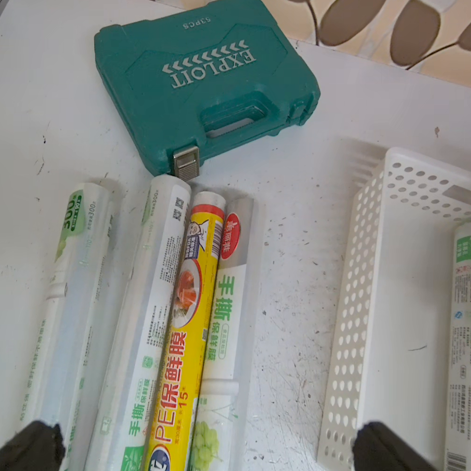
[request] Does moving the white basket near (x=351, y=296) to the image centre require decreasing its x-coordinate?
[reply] yes
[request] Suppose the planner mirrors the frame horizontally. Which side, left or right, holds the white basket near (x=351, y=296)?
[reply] left
